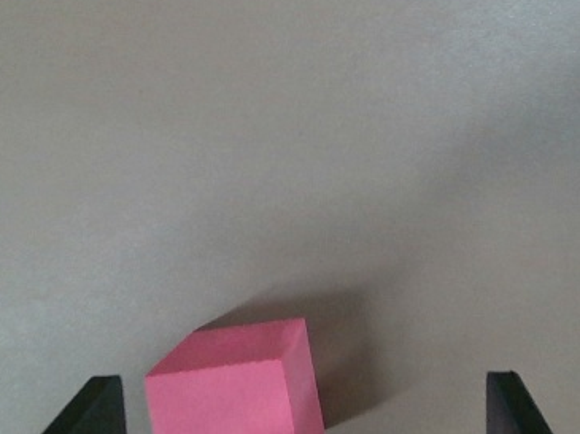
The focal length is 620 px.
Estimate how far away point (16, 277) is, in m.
0.32
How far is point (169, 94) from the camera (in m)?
0.31
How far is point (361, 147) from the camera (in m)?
0.30
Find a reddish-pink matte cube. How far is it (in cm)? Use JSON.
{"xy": [234, 404], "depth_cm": 25.2}
